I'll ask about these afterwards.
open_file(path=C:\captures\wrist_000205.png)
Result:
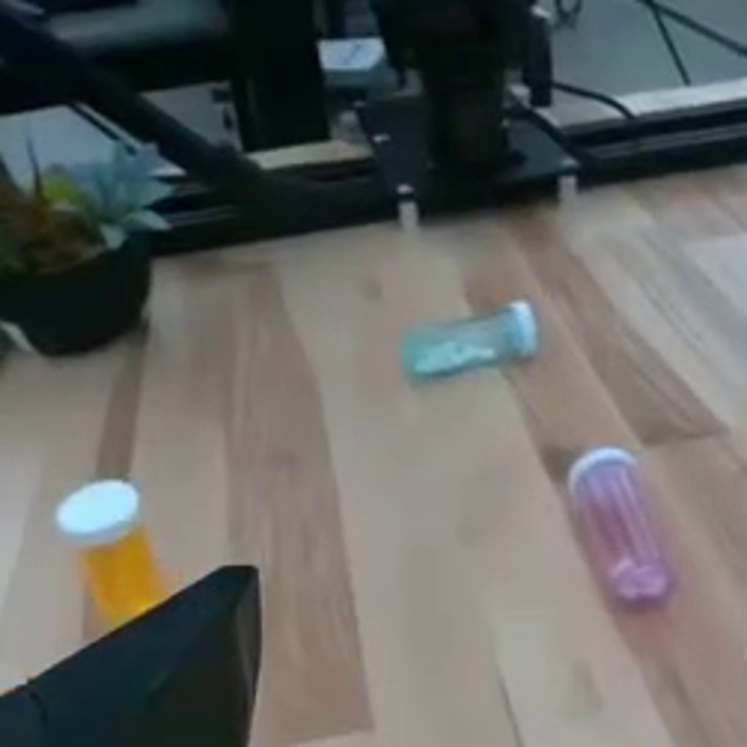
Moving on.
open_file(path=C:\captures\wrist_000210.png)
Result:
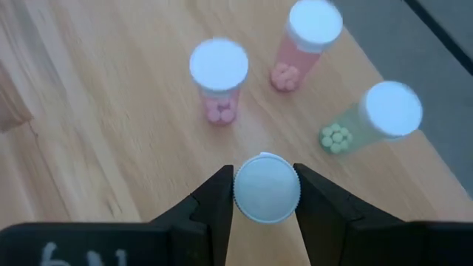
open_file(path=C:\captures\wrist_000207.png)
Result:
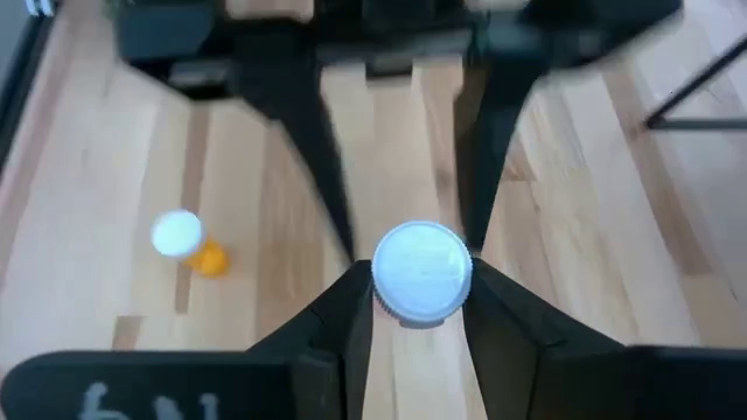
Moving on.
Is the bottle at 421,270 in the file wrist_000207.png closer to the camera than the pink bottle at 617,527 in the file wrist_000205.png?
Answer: yes
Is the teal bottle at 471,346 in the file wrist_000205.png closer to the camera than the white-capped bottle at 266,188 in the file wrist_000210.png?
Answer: no
